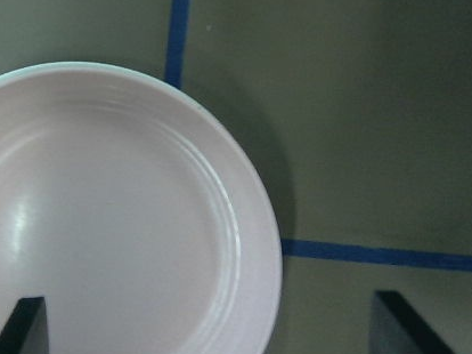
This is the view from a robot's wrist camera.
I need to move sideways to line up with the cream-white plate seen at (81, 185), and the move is 6cm to the left.
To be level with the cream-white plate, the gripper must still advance 14cm.
